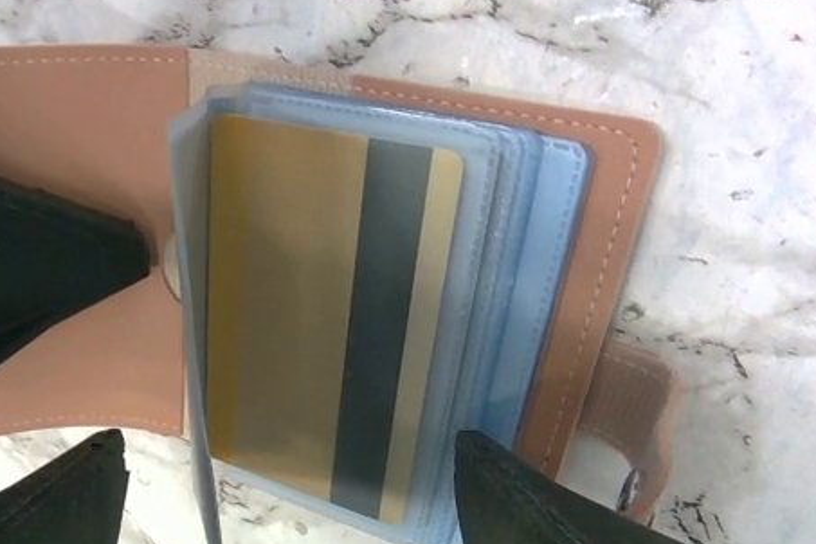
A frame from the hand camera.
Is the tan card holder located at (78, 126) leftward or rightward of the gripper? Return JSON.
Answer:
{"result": "left"}
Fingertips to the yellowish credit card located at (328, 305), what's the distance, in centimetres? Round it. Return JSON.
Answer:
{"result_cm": 3}
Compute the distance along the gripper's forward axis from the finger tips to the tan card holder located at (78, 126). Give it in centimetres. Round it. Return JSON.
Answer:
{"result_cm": 6}
